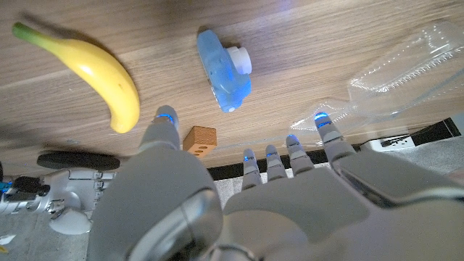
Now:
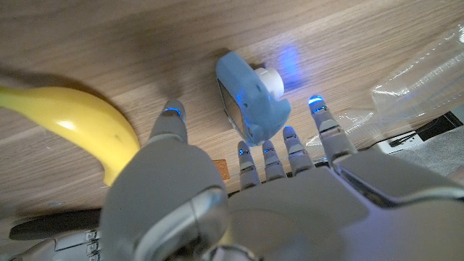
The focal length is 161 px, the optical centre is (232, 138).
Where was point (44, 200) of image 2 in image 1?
[64, 136]
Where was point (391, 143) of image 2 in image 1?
[382, 142]
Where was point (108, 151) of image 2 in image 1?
[113, 96]
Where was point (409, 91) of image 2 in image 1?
[388, 90]
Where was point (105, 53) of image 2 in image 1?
[114, 19]
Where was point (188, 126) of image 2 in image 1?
[180, 90]
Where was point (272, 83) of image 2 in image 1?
[240, 61]
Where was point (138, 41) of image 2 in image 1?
[137, 13]
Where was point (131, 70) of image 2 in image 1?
[133, 35]
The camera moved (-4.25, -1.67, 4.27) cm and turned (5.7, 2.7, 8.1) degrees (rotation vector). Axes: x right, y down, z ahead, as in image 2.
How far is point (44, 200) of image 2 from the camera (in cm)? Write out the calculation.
Same point in image 1: (64, 136)
Lens distortion: small, but non-square pixels can throw off triangulation
Estimated depth ~ 26.8 cm
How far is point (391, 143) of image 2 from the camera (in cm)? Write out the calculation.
Same point in image 1: (382, 142)
Lens distortion: small
Without the rotation = (382, 142) rotated by (-5.7, -2.7, -8.1) degrees = (369, 138)
Shift in x = 369 - 391 = -22 px
Pixels from centre = 369 - 232 = 137 px
Depth = (focal length * move right - pixels from centre * move ahead) / shift = (161 * (-4.25) - 137 * 4.27) / (-22) = (-684.25 - 584.99) / (-22) = -1269.24 / (-22) = 57.7 cm
